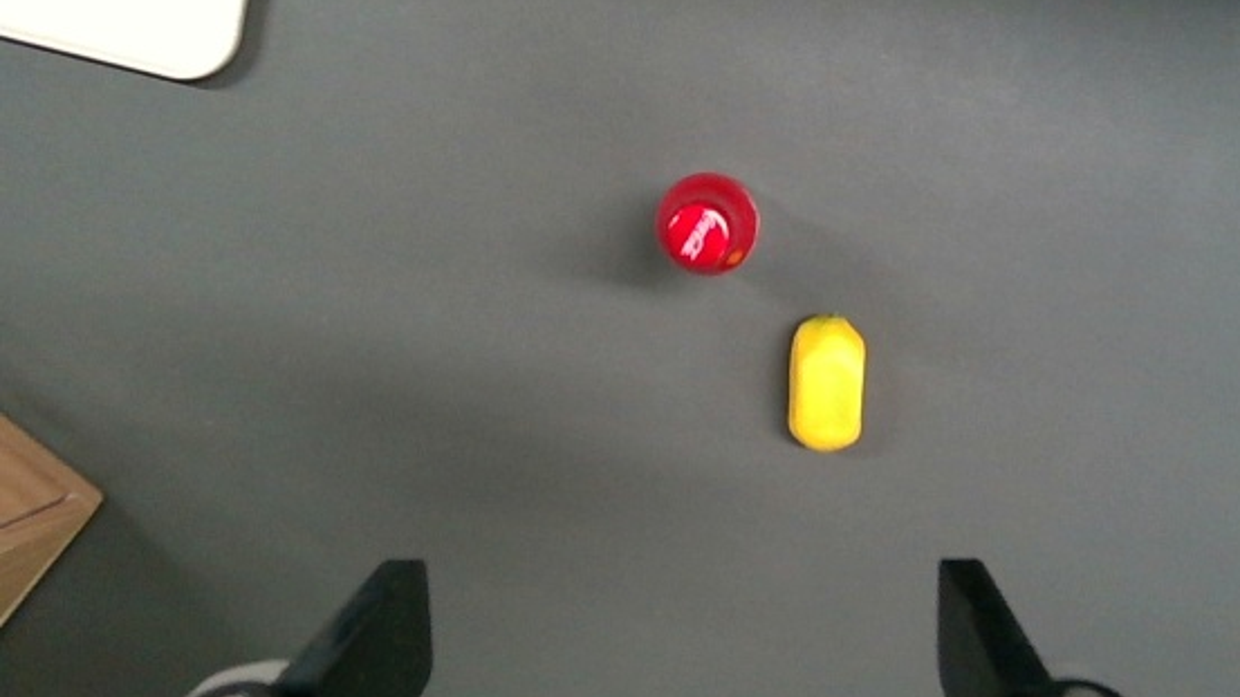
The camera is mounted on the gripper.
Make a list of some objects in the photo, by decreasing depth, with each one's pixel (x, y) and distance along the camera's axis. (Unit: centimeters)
brown wooden box: [45, 503]; 52.3 cm
yellow plastic block: [828, 355]; 50.3 cm
red bottle cap: [707, 222]; 35.4 cm

